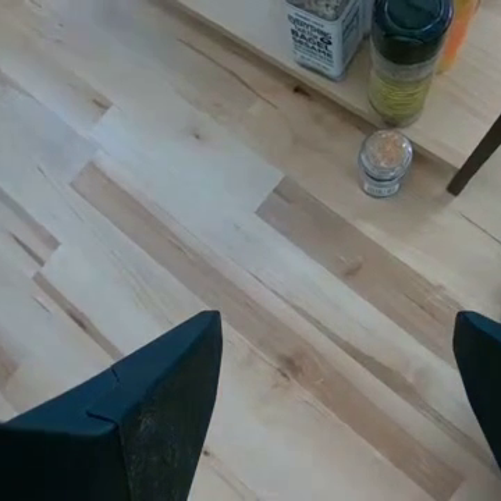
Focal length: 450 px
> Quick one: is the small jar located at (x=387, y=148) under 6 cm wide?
yes
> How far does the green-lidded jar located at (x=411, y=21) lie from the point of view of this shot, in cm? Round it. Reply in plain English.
25 cm from the camera.
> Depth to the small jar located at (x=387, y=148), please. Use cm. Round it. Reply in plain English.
I'd say 33 cm.
